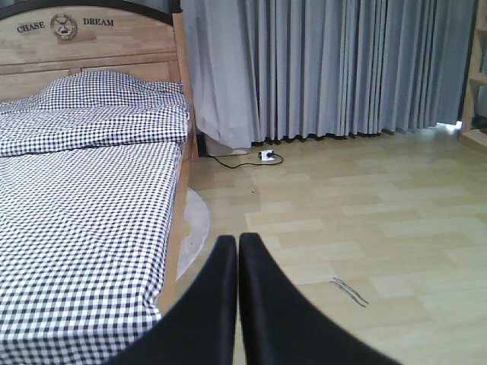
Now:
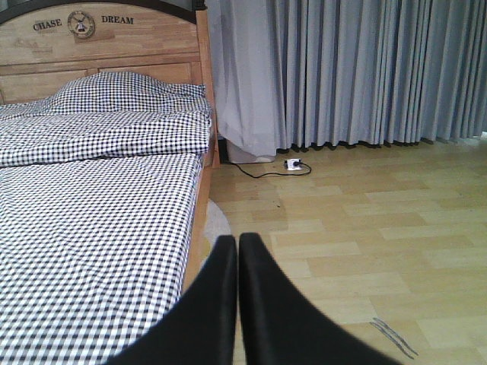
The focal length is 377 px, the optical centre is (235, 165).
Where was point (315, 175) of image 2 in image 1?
[286, 164]
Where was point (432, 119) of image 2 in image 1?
[391, 112]
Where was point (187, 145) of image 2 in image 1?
[168, 134]
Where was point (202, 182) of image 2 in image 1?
[181, 170]
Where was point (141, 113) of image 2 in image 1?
[124, 108]
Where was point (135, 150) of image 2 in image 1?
[120, 139]
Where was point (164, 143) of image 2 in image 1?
[147, 132]
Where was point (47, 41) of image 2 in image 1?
[31, 42]
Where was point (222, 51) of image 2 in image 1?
[198, 51]
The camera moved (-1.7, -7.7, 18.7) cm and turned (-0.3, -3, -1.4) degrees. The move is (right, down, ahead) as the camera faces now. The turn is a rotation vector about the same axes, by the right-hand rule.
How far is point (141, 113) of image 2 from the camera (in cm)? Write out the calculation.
In image 1: (124, 108)
Lens distortion: small
Corrected for the turn = (124, 108) rotated by (0.3, 3, 1.4) degrees = (146, 104)
Shift in y = 104 - 113 = -9 px, too small to triangulate
Depth ~ 187.9 cm
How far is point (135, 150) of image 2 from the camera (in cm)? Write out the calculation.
In image 1: (120, 139)
Lens distortion: small
Corrected for the turn = (120, 139) rotated by (0.3, 3, 1.4) degrees = (142, 135)
Shift in y = 135 - 150 = -15 px
Pixels from centre = 135 - 165 = -30 px
Depth = (focal length * move down - pixels from centre * move ahead) / shift = (377 * (-7.7) - (-30) * 18.7) / (-15) = (-2902.9 - (-561)) / (-15) = -2341.9 / (-15) = 156.1 cm
